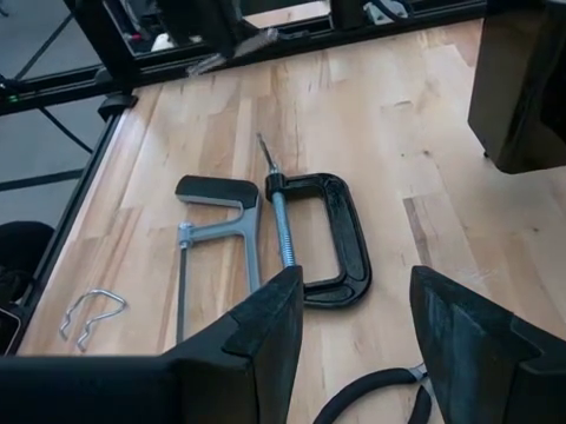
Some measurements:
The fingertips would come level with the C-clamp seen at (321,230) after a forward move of 23.9cm.
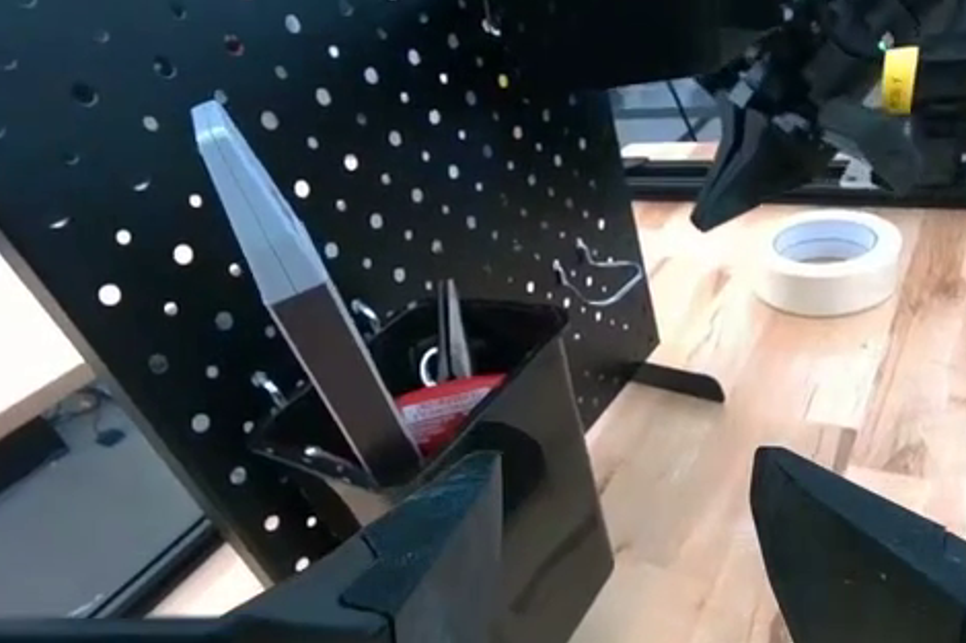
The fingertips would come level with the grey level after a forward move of 5.8cm.
